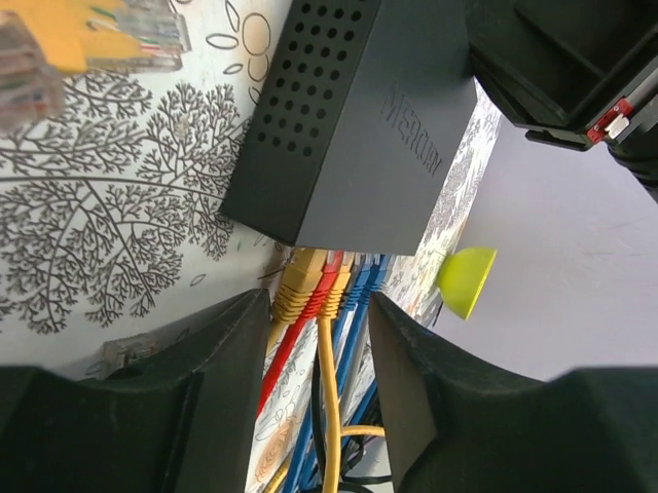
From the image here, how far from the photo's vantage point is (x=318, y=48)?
0.104 metres

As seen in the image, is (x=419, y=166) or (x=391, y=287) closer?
(x=419, y=166)

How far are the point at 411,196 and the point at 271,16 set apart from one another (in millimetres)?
106

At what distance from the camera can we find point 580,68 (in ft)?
0.566

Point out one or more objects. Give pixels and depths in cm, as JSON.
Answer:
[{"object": "loose connector", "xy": [104, 31], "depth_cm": 6.9}]

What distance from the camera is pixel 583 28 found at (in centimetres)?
17.2

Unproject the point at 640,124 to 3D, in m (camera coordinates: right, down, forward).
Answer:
(0.135, -0.053, 0.168)

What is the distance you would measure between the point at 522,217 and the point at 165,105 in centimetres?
64.1

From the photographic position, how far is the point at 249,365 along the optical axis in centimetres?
9.9

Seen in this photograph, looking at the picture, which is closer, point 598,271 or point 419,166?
point 419,166

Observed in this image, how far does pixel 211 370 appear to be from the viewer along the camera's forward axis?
0.251 ft

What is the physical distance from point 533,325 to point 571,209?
0.662ft

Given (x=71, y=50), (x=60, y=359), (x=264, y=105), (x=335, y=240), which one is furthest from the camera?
(x=335, y=240)

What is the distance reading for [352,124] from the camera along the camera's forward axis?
11.0 cm

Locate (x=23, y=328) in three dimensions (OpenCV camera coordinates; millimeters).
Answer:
(-57, 15, 76)

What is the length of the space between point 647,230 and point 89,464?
2.267ft

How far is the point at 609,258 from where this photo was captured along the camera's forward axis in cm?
57.8

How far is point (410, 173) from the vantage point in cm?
17.1
